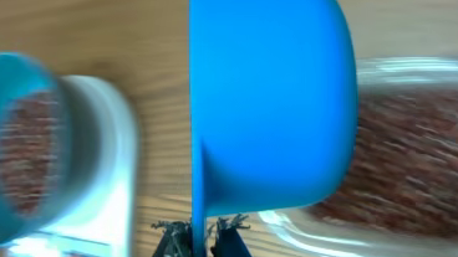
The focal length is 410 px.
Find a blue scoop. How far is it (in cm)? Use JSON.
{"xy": [273, 85], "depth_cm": 8.8}
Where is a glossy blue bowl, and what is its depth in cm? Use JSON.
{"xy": [8, 75], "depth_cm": 38.4}
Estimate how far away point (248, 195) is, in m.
0.093
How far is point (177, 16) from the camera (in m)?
0.405
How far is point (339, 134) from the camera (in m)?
0.092
